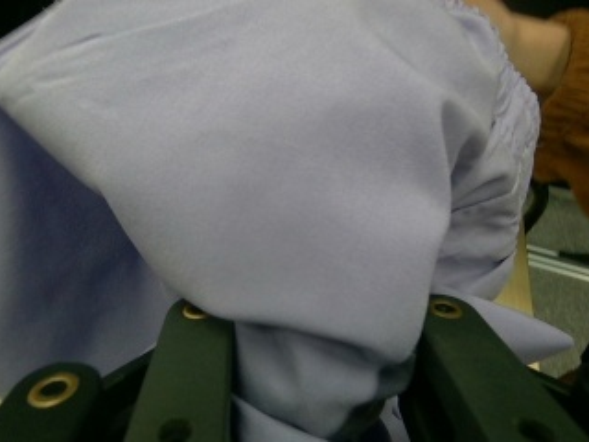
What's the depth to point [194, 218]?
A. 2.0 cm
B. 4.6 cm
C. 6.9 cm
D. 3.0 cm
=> C.
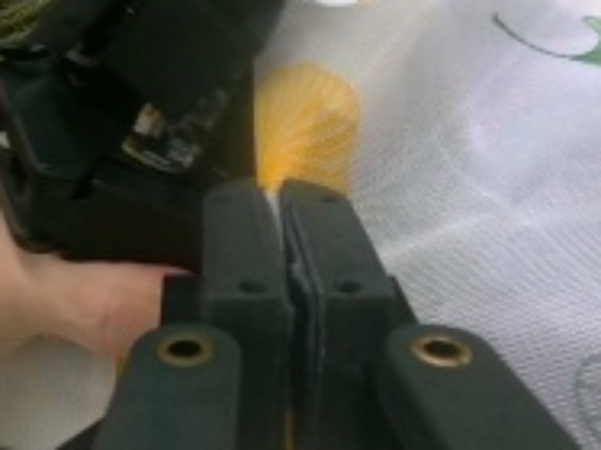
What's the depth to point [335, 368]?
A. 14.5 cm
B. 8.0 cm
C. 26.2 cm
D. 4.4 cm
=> B.
